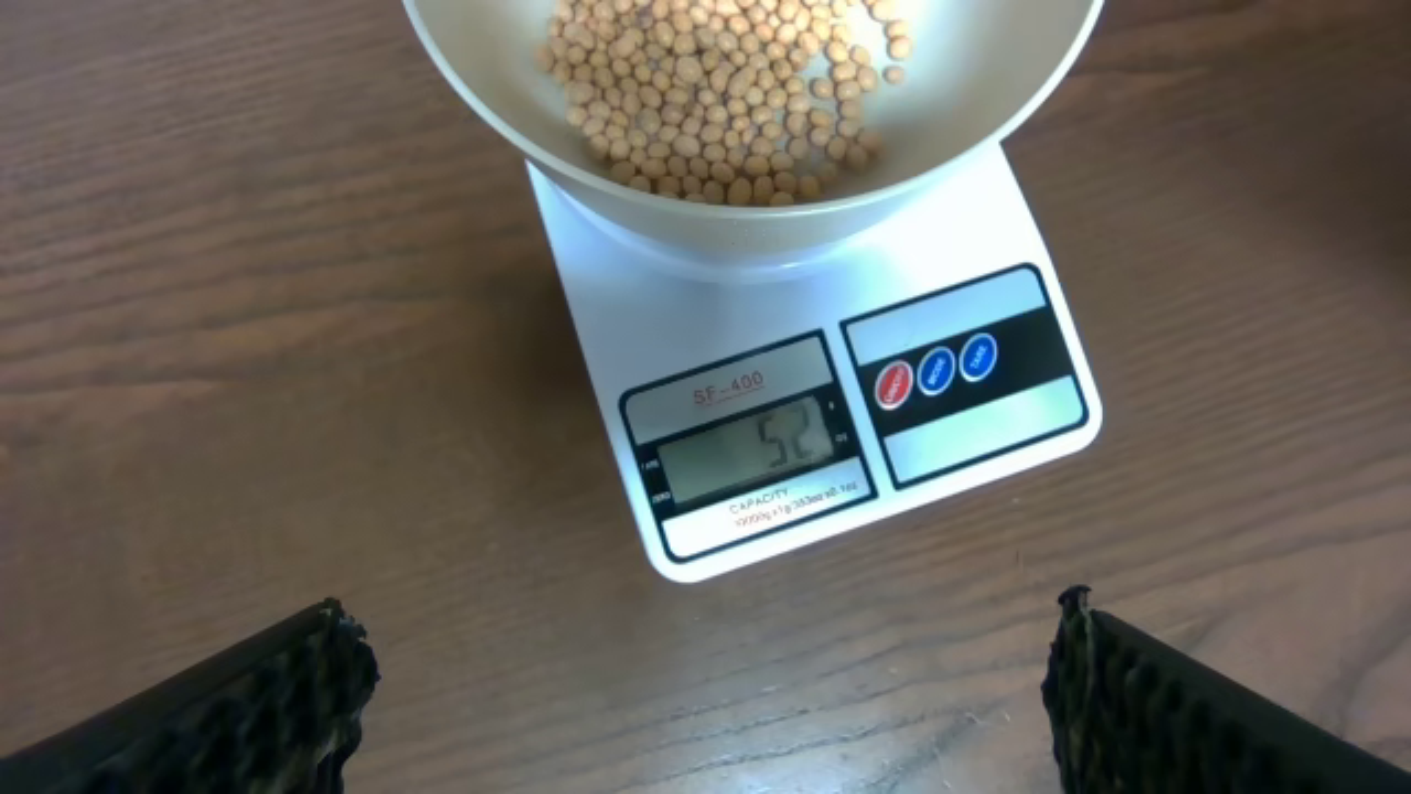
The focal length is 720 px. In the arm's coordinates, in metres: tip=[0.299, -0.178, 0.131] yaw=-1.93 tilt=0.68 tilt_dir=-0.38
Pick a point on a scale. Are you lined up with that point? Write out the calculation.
Scale: pixel (968, 451)
Going straight down, the gripper lands at: (699, 598)
Offset right in the picture ≈ 0.083 m
Offset up in the picture ≈ 0.046 m
Picture right, in the arm's axes = (cos(yaw), sin(yaw)) = (cos(-1.93), sin(-1.93)) = (-0.352, -0.936)
Picture up, in the arm's axes = (-sin(yaw), cos(yaw)) = (0.936, -0.352)
Move = offset right × picture right + offset up × picture up = 0.083 × (-0.352, -0.936) + 0.046 × (0.936, -0.352) = (0.014, -0.094) m
New position = tip + move = (0.299, -0.178) + (0.014, -0.094) = (0.313, -0.272) m
Distance to move = √(0.014² + (-0.094)²) = 0.095 m
Lined up (within 0.02 m)? 0.095 ≥ 0.02, so no
